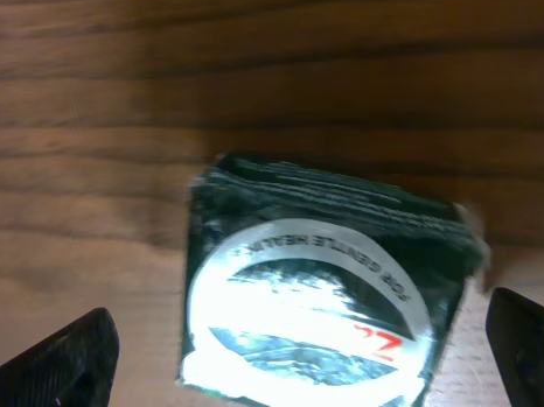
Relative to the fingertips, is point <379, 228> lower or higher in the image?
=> higher
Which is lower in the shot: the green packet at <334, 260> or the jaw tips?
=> the jaw tips
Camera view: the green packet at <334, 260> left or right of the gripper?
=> right
